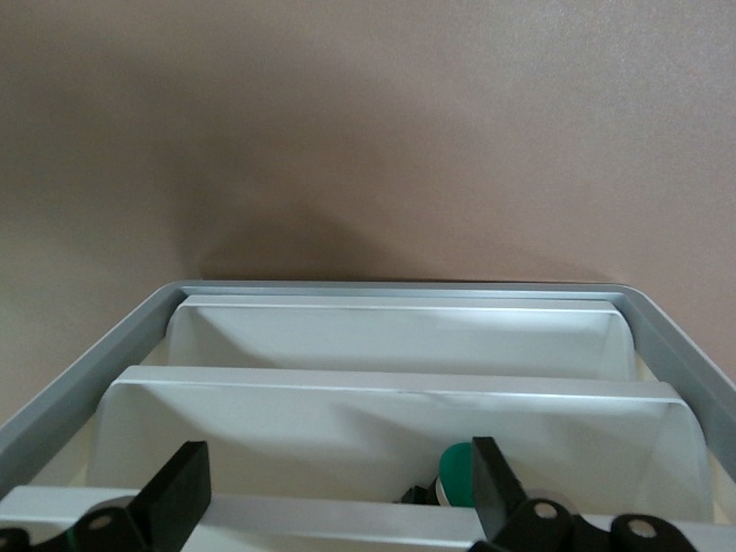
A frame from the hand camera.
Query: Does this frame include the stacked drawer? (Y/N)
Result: Y
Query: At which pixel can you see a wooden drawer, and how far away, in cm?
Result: I can't find the wooden drawer in this picture.
